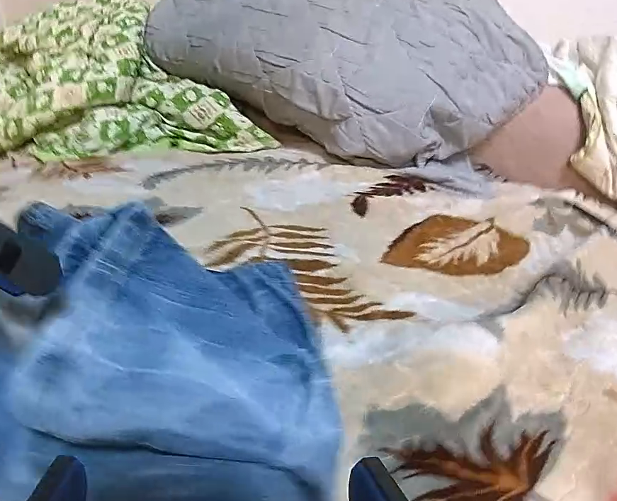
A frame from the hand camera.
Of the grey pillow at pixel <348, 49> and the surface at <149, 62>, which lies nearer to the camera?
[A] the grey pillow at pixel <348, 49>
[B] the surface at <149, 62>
A
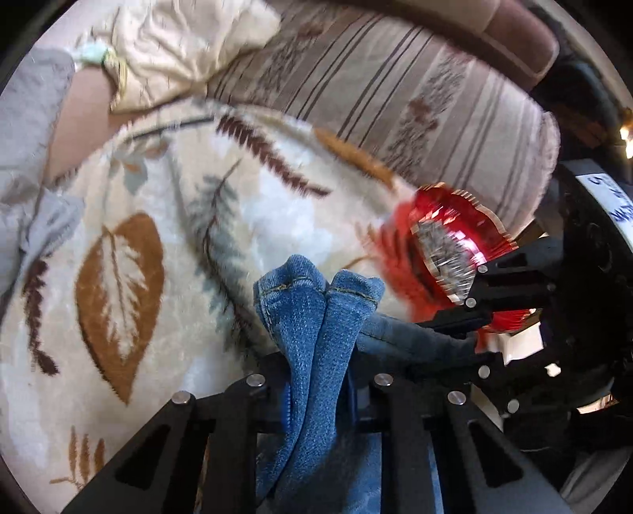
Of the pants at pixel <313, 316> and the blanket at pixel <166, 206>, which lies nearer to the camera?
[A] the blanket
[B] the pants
B
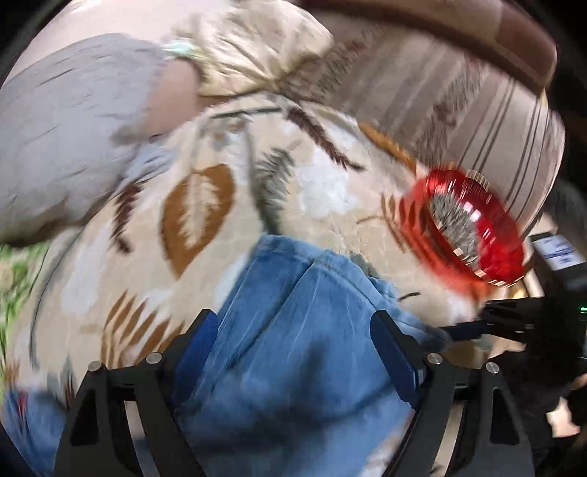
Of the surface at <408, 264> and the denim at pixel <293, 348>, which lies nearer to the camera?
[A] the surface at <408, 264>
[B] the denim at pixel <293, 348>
B
